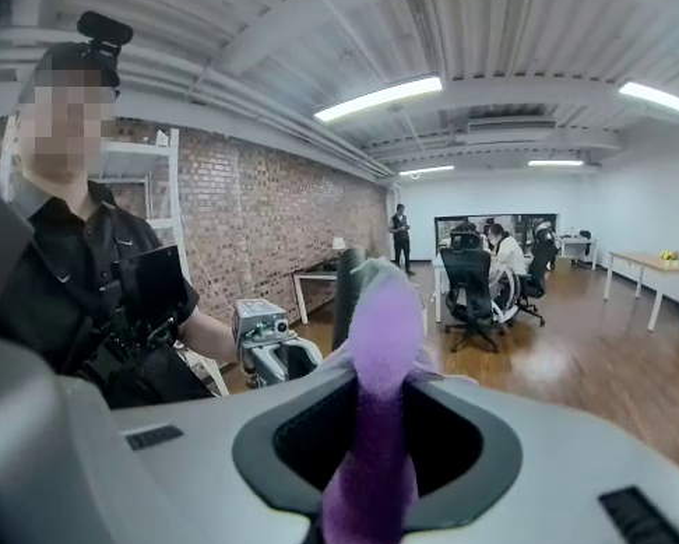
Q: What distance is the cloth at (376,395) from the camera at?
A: 0.09 m
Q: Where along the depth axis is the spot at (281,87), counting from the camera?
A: 2.00 m
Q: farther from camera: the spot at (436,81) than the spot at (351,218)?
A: no
